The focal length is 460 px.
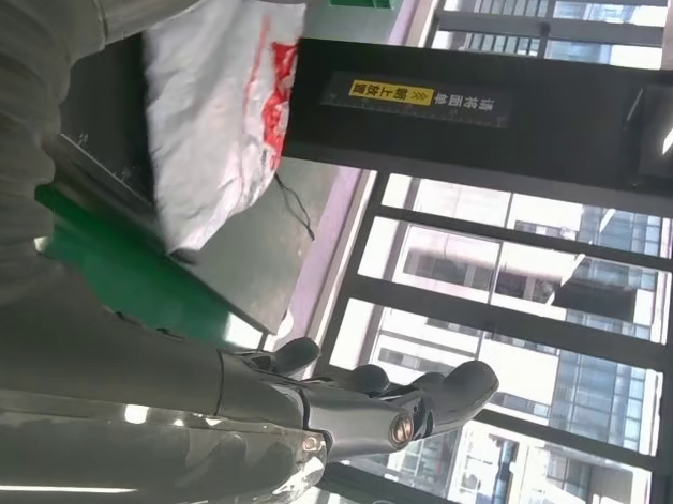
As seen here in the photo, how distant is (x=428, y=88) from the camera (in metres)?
0.487

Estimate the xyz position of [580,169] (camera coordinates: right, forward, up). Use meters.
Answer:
(0.227, 0.413, 0.077)

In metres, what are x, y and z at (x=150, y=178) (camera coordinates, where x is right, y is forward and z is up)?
(-0.168, 0.431, 0.067)

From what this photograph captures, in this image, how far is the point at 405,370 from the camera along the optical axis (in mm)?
2902

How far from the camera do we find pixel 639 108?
0.417 metres

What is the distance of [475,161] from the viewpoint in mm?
445

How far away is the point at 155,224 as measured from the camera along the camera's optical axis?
45.2 cm

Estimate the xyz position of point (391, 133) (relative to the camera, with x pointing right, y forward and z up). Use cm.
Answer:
(5.8, 47.7, 12.3)

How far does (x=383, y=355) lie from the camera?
9.785 feet

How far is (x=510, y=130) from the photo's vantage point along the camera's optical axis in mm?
446

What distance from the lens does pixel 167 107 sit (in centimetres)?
39.2

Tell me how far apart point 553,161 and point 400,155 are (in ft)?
0.483

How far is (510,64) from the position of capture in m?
0.475

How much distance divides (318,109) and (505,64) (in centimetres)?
20.4

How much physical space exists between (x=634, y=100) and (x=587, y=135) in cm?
5.9
